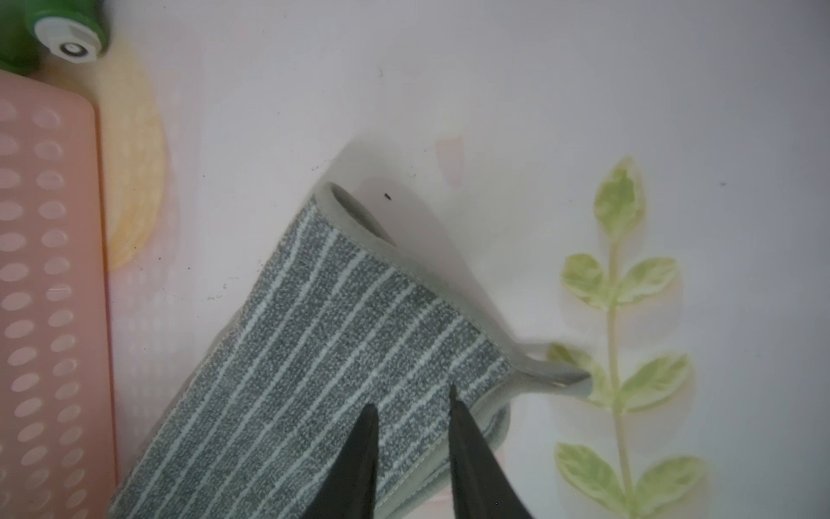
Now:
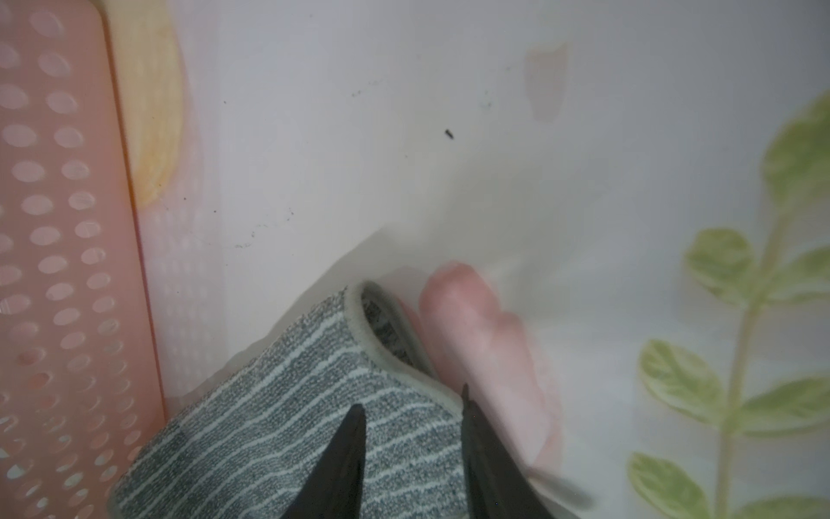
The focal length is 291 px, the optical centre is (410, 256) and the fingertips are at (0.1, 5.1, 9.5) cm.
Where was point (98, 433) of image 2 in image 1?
[41, 513]
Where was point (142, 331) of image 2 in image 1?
[102, 394]
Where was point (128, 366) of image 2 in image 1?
[83, 431]
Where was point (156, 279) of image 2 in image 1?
[122, 337]
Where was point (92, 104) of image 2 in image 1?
[77, 180]
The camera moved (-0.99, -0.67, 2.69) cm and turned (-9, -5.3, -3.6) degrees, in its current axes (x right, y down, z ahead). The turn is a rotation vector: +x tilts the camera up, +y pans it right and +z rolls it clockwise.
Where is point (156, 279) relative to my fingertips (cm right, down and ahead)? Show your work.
Same point in image 1: (122, 337)
Lens distortion: small
With the camera's turn undone = (122, 337) rotated by (9, 5.3, 3.6) degrees = (174, 270)
Parallax in x = 174 - 156 = 18 px
Pixels from centre = 174 - 410 = -236 px
Depth = (focal length * move right - pixels from centre * move ahead) / parallax = (291 * (-0.99) - (-236) * 2.69) / 18 = (-288.09 - (-634.84)) / 18 = 346.75 / 18 = 19.3 cm
Right of the camera = (x - centre x) * depth / focal length = (156 - 410) * 19.3 / 291 = -16.8 cm
Down from the camera = (y - centre y) * depth / focal length = (279 - 256) * 19.3 / 291 = 1.5 cm
Offset = (right, down, depth) - fingertips = (-16.8, 1.5, 19.3) - (0.1, 5.1, 9.5) = (-16.9, -3.6, 9.8) cm
If I closed now, would that point be between the fingertips? no
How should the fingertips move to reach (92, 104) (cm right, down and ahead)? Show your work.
Same point in image 1: (77, 180)
Lens distortion: small
With the camera's turn undone = (77, 180) rotated by (9, 5.3, 3.6) degrees = (123, 119)
Parallax in x = 123 - 92 = 31 px
Pixels from centre = 123 - 410 = -287 px
Depth = (focal length * move right - pixels from centre * move ahead) / parallax = (291 * (-0.99) - (-287) * 2.69) / 31 = (-288.09 - (-772.03)) / 31 = 483.94 / 31 = 15.6 cm
Right of the camera ~ -17.2 cm
Down from the camera ~ -7.6 cm
Offset = (right, down, depth) - fingertips = (-17.2, -7.6, 15.6) - (0.1, 5.1, 9.5) = (-17.3, -12.7, 6.1) cm
If I closed now, would that point be between the fingertips? no
